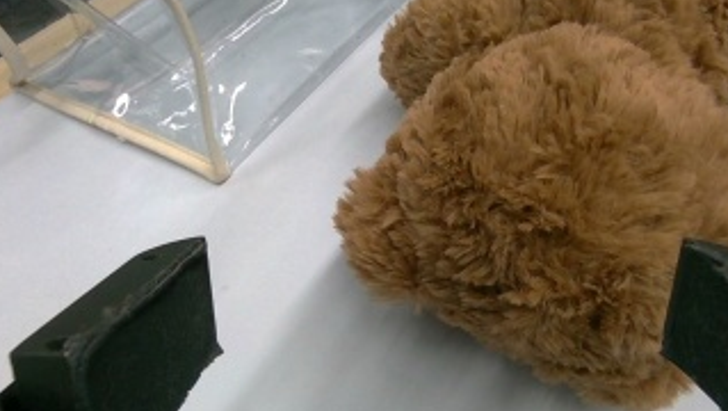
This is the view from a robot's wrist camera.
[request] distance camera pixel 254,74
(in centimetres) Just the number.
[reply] 36.4
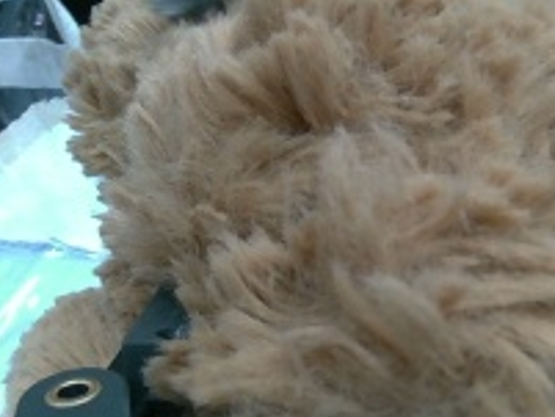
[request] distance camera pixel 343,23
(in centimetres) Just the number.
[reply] 8.5
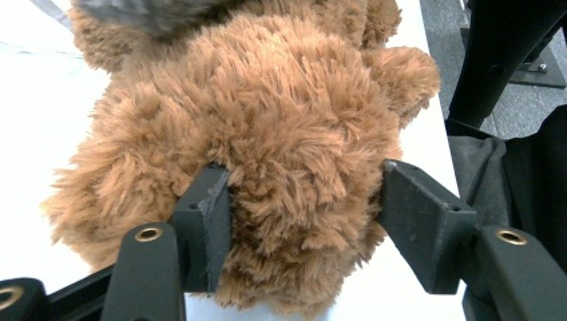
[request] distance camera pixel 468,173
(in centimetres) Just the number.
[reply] 31.9
